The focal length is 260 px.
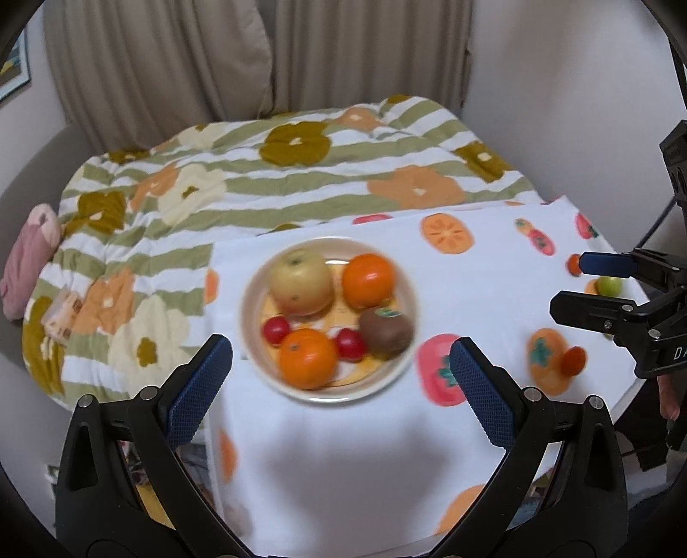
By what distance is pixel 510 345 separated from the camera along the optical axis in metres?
0.27

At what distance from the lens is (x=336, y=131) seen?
2.754ft

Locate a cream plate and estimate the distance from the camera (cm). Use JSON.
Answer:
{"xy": [253, 275], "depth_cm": 29.8}

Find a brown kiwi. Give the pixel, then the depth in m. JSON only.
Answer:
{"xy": [385, 329], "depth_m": 0.236}

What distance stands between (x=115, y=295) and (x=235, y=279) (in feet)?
1.68

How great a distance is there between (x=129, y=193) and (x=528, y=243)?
1.20 metres

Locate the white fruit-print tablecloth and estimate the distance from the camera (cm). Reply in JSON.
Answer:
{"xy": [344, 451], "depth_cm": 21.0}

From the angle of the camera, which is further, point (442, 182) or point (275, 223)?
point (442, 182)

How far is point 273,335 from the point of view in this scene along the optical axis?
0.851 ft

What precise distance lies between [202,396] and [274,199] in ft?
2.33

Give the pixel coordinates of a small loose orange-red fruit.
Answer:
(573,362)

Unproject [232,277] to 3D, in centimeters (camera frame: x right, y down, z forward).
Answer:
(-14.9, 1.9, 34.0)

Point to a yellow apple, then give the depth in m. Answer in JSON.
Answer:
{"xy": [301, 281], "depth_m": 0.258}

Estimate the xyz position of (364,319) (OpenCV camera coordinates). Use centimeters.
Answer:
(2.2, 5.5, 25.3)

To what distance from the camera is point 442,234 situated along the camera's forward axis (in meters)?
0.38

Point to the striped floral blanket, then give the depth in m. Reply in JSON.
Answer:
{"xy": [258, 180], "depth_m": 0.760}

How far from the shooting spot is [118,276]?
0.56 meters

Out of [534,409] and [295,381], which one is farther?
[295,381]

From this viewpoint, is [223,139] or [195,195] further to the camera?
[223,139]

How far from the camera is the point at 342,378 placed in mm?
251

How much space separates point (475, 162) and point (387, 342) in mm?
879

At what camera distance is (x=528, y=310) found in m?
0.30

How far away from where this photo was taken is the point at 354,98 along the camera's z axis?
46.31 inches
